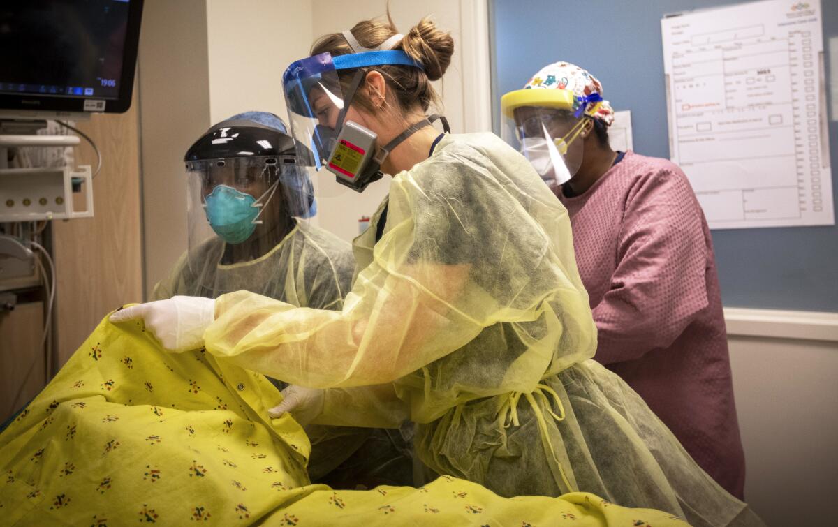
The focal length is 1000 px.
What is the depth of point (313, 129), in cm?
199.6
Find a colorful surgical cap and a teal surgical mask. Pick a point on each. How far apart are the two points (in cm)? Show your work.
Colorful surgical cap: at (572, 84), depth: about 247.8 cm
Teal surgical mask: at (234, 212), depth: about 215.3 cm
Offset across the image: about 84.8 cm
Depth offset = 247.8 - 215.3 = 32.5 cm
Distance = sqrt(offset across the image^2 + depth offset^2) = sqrt(84.8^2 + 32.5^2) = 90.8 cm
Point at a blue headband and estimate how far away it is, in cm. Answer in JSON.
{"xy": [373, 59], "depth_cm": 190.6}
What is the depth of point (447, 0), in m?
3.26
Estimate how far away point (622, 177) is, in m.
2.46
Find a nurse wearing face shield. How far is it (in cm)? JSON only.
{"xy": [638, 263], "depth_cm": 229.8}
